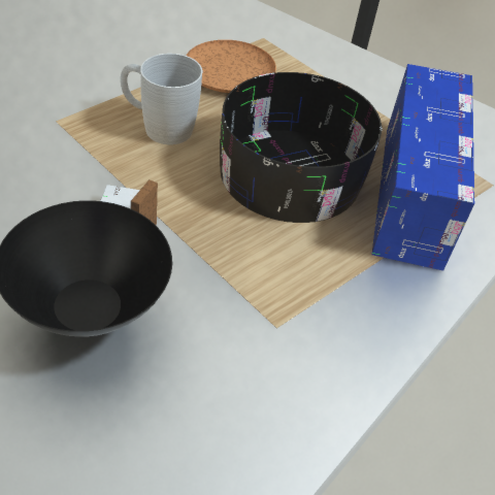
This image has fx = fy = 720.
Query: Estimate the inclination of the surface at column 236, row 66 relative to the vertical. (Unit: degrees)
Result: ~90 degrees.
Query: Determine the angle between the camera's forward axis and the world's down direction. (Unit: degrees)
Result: ~44 degrees.
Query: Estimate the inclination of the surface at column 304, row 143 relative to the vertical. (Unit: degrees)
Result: ~90 degrees.
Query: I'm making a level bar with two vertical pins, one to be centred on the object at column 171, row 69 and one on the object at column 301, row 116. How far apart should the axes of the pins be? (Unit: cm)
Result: ~18.2 centimetres.
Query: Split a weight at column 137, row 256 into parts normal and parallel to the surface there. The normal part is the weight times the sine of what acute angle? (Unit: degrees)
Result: ~38 degrees.
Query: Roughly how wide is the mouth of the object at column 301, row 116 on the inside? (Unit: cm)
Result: ~19.1 centimetres.
